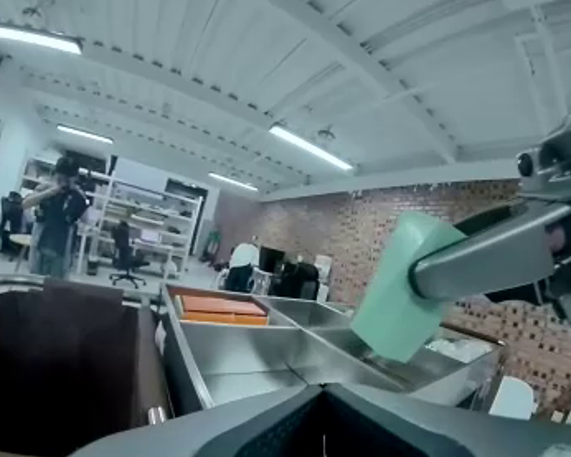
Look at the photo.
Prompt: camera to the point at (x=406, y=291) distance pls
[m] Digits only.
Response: 0.14

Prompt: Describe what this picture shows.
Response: A robot arm holds a light green object over a divided metal tray in a workshop-like room with a brick wall, shelves, office chairs and a person standing in the background.

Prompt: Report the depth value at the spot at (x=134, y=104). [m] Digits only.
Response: 3.48

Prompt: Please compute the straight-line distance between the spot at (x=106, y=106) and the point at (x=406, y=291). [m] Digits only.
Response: 4.77

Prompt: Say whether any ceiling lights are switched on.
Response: Yes, several ceiling lights are on.

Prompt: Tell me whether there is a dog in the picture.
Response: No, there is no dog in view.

